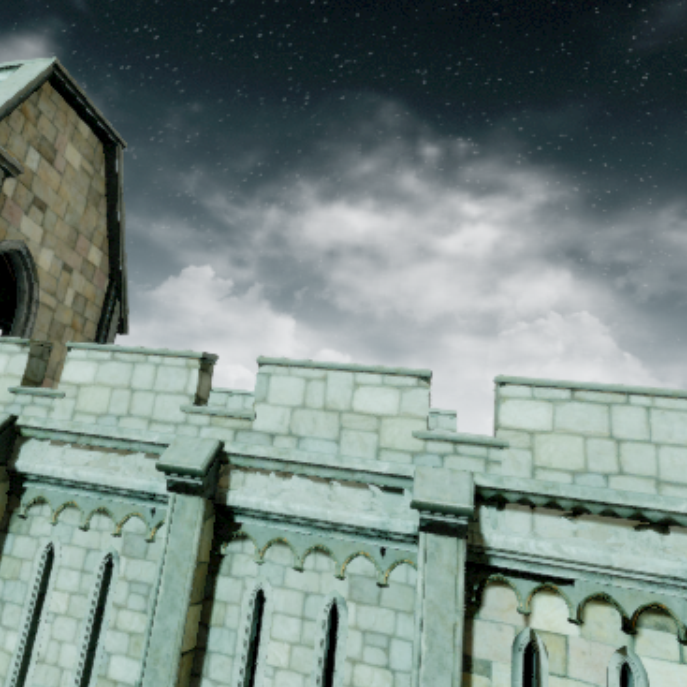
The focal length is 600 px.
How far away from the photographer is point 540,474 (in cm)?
771

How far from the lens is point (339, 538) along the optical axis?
7.94 metres

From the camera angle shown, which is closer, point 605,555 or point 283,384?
point 605,555

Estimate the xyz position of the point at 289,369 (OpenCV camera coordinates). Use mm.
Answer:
(-827, 343, 8480)

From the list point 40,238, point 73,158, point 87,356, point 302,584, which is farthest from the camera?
point 73,158

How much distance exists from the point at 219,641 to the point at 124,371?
12.8 ft

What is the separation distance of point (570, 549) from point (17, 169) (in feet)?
37.2

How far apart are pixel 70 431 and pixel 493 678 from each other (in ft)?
20.7

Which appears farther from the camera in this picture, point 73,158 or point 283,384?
point 73,158

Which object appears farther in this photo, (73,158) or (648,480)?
(73,158)

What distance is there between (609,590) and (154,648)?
5.34m

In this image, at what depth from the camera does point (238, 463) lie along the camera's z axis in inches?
320

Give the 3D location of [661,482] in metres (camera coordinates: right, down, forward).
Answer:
(3.51, 1.52, 7.53)

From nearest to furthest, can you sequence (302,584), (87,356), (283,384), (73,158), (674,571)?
(674,571) < (302,584) < (283,384) < (87,356) < (73,158)

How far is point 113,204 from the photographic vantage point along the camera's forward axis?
15081 mm

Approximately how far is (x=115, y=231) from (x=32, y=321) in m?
3.76

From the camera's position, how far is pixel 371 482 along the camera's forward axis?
7.83m

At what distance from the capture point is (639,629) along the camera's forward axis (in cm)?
739

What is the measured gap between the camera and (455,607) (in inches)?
280

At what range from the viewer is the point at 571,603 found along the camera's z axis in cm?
745

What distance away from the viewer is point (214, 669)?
777 cm

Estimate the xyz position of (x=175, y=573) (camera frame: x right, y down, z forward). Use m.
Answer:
(-2.19, 2.89, 7.61)

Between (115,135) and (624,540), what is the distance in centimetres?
1377
